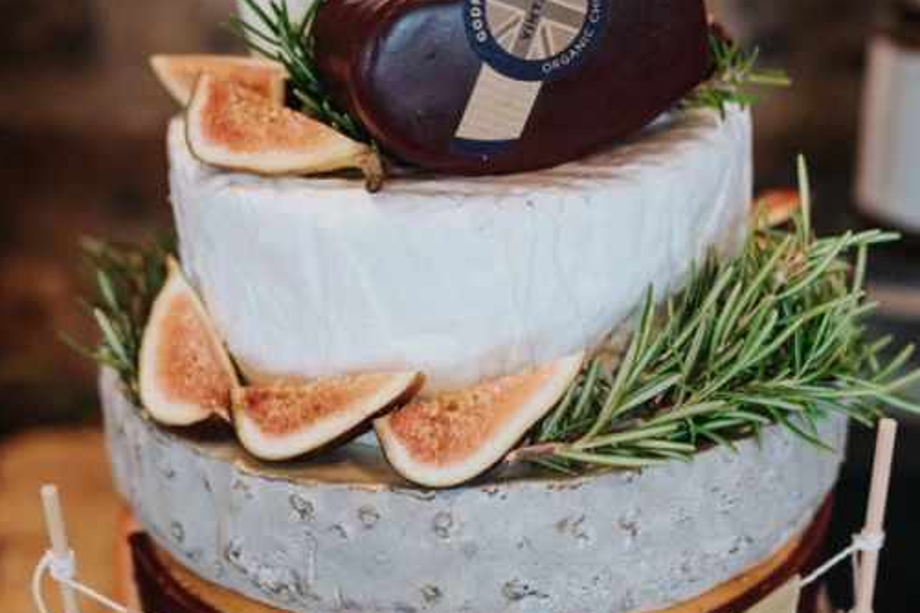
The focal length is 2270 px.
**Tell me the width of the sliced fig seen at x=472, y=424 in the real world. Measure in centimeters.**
2.0 cm

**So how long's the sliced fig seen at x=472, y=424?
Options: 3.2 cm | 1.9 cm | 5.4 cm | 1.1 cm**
5.4 cm

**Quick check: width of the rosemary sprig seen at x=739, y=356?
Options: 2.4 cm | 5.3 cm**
5.3 cm

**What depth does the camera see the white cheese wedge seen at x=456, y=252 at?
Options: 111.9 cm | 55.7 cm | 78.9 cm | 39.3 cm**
55.7 cm

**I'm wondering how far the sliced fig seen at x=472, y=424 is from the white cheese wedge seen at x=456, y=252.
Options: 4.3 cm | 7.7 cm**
4.3 cm

